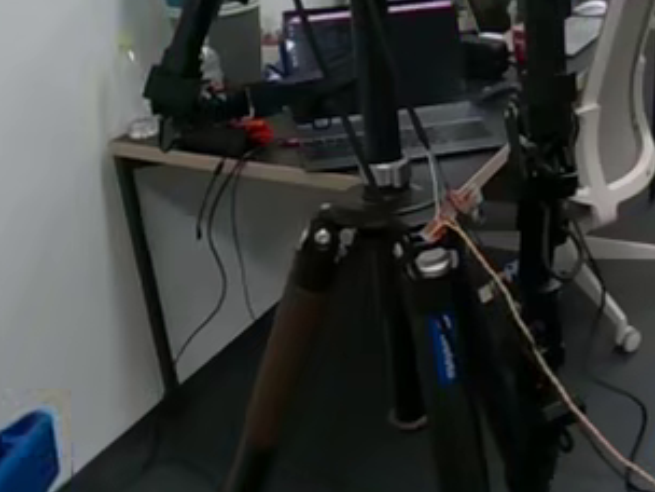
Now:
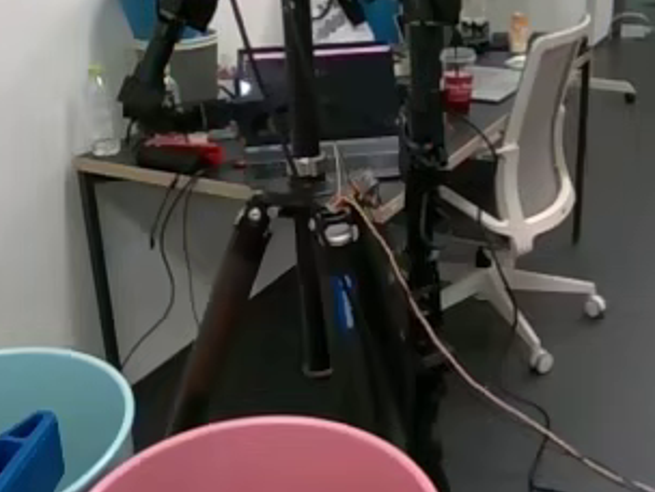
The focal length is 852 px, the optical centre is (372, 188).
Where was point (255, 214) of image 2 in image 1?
[323, 237]
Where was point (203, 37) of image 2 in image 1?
[244, 5]
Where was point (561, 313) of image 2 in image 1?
[644, 282]
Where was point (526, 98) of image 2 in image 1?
[608, 50]
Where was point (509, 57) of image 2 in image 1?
[579, 3]
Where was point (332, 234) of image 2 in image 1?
[425, 262]
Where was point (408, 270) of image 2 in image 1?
[521, 300]
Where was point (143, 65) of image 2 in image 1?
[174, 49]
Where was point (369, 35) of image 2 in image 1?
out of view
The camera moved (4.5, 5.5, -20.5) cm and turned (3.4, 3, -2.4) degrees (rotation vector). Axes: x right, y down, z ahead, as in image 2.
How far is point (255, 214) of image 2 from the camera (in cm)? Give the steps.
In image 1: (323, 237)
Lens distortion: small
Corrected for the turn = (323, 237) rotated by (-3.4, -3, 2.4) degrees = (275, 285)
Shift in y = 285 - 214 = 71 px
Pixels from centre = 285 - 188 = 97 px
Depth = (focal length * move down - pixels from centre * move ahead) / shift = (852 * 5.5 - 97 * (-20.5)) / 71 = (4686 - (-1988.5)) / 71 = 6674.5 / 71 = 94.0 cm
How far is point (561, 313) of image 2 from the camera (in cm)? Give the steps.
In image 1: (644, 282)
Lens distortion: small
Corrected for the turn = (644, 282) rotated by (-3.4, -3, 2.4) degrees = (593, 342)
Shift in x = 593 - 561 = 32 px
Pixels from centre = 593 - 372 = 221 px
Depth = (focal length * move right - pixels from centre * move ahead) / shift = (852 * 4.5 - 221 * (-20.5)) / 32 = (3834 - (-4530.5)) / 32 = 8364.5 / 32 = 261.4 cm
